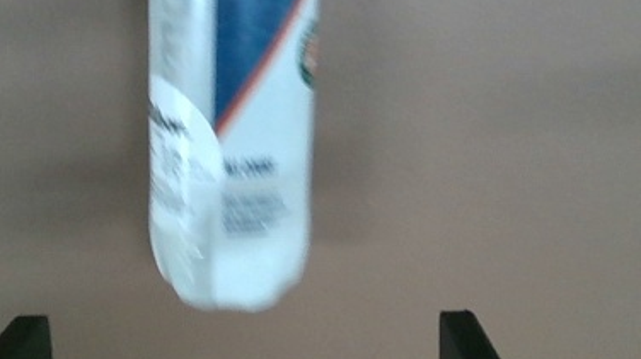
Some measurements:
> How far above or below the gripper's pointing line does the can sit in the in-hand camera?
41 mm up
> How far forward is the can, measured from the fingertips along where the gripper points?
105 mm
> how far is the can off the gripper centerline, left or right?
10 mm to the left
